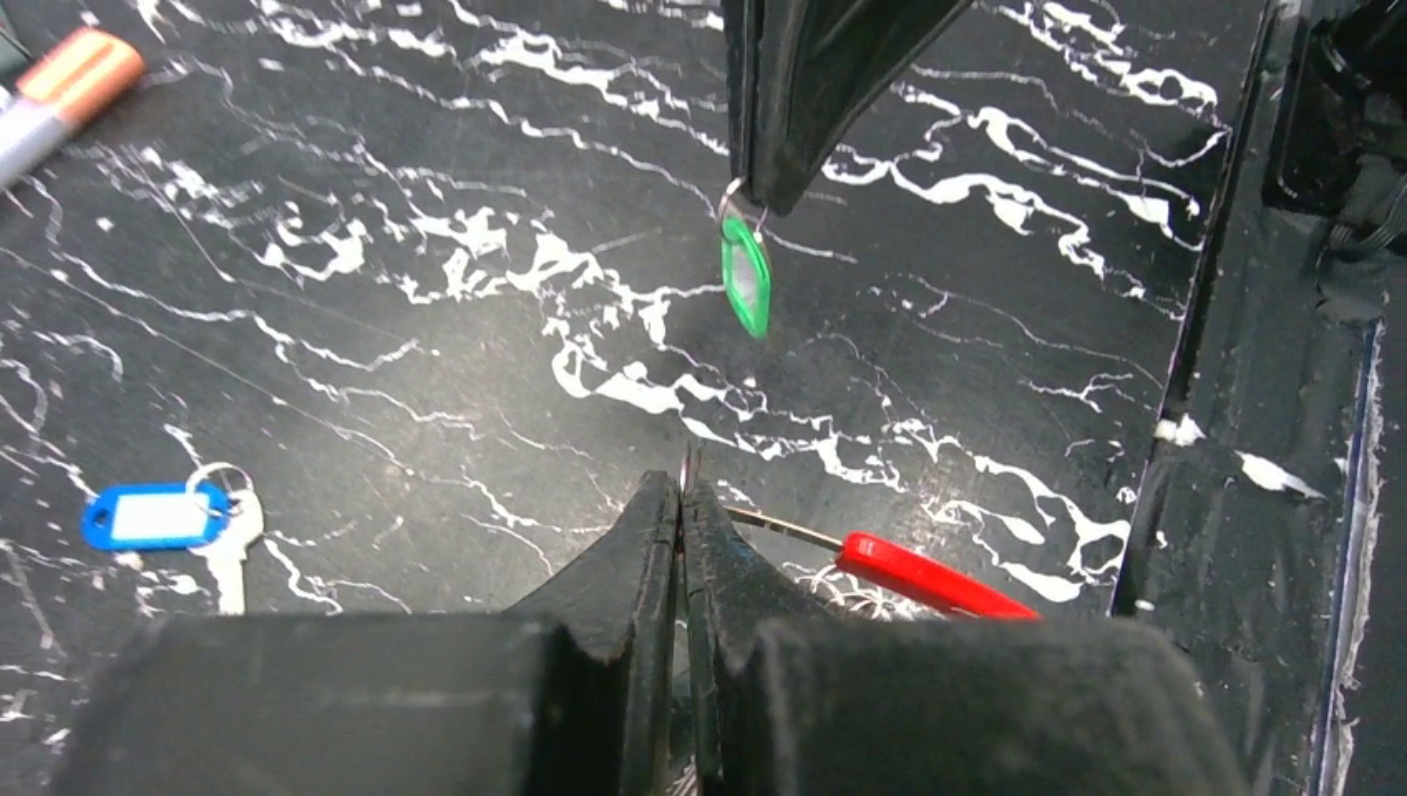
Is the blue-tagged key located at [143, 514] positioned on the right or on the left of the green-tagged key located at [745, 252], as seen in the image? -> left
vertically in the picture, does the green-tagged key located at [745, 252] go down or up to reach the blue-tagged key located at [143, 514]? -> down
Is the blue-tagged key located at [143, 514] wider than what fits between fingers that open to 1 centimeter? -> yes
